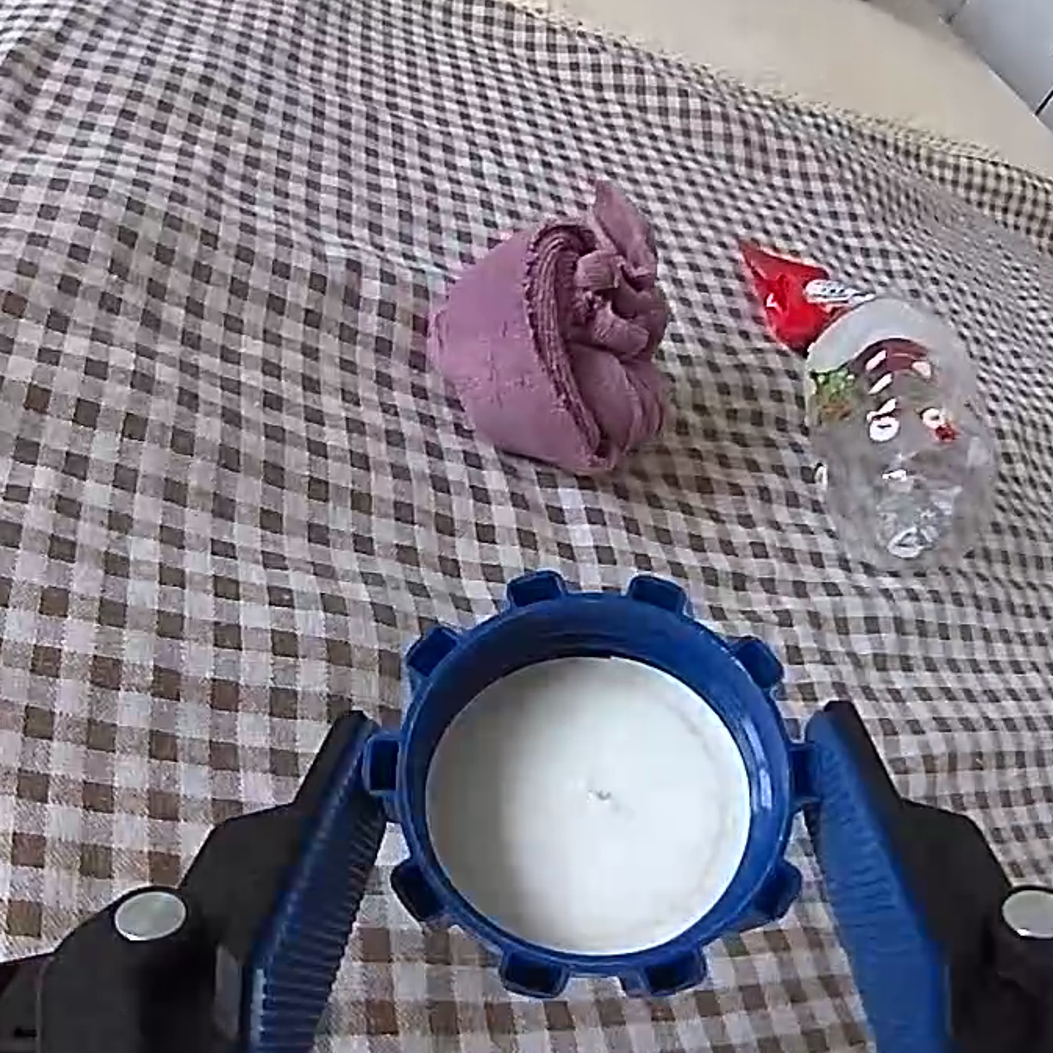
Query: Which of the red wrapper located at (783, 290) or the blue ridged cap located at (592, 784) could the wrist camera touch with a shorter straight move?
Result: the blue ridged cap
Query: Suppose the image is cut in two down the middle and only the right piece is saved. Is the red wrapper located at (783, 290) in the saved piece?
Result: yes
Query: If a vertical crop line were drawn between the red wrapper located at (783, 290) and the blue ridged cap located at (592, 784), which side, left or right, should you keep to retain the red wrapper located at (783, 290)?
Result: right
